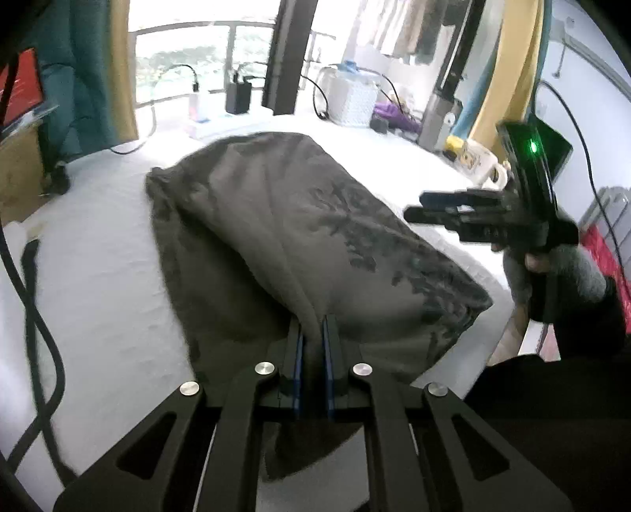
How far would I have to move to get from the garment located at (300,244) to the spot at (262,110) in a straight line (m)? 0.399 meters
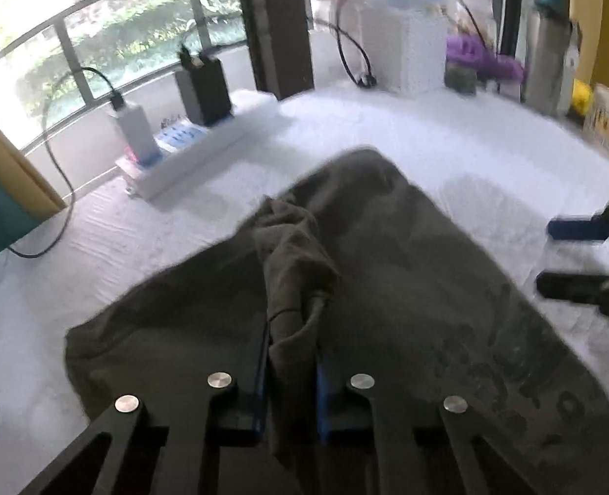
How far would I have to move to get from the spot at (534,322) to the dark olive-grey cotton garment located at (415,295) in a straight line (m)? 0.075 meters
